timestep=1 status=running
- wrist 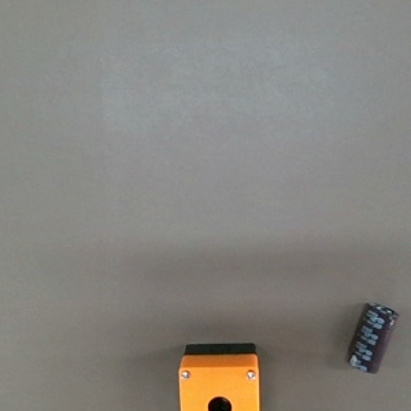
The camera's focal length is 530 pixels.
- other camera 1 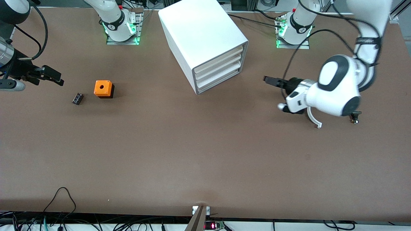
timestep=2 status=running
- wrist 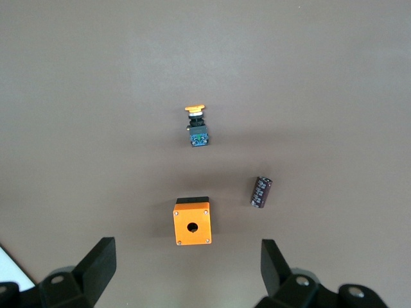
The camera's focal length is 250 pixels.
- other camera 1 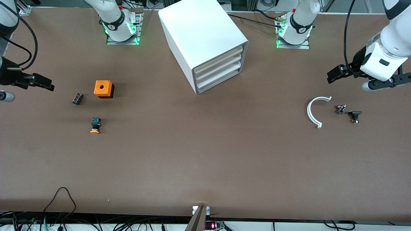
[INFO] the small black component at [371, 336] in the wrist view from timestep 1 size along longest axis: 66 millimetres.
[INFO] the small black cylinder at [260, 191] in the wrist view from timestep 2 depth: 519 millimetres.
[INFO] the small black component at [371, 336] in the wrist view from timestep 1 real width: 31 millimetres.
